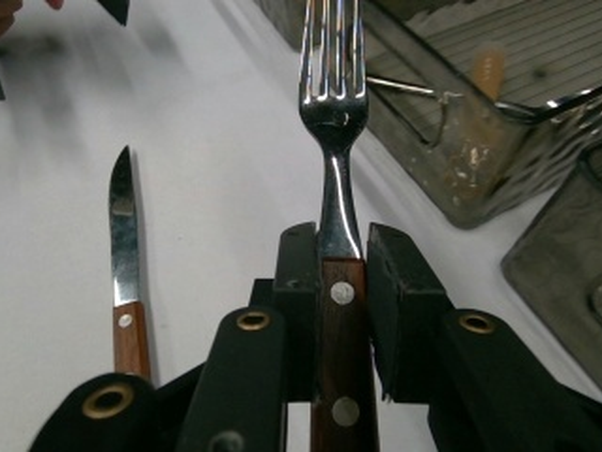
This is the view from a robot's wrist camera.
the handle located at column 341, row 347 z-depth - 0.081 m.
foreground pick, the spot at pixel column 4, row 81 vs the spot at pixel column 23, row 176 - The spot at pixel column 23, row 176.
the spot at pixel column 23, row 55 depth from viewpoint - 0.323 m.
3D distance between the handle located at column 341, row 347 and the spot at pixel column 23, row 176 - 0.254 m.
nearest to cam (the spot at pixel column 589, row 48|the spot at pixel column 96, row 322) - The spot at pixel column 96, row 322.
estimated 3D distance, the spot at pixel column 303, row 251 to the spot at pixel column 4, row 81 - 0.335 m.
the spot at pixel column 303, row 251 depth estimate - 0.085 m.
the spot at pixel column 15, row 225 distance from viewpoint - 0.230 m.
